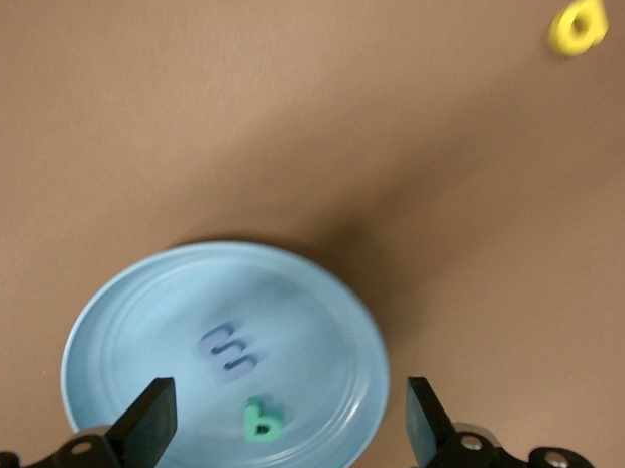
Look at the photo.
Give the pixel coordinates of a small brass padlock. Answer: no small brass padlock visible
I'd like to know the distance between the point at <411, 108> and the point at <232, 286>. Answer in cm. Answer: 14.9 cm
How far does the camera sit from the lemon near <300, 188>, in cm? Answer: no lemon visible
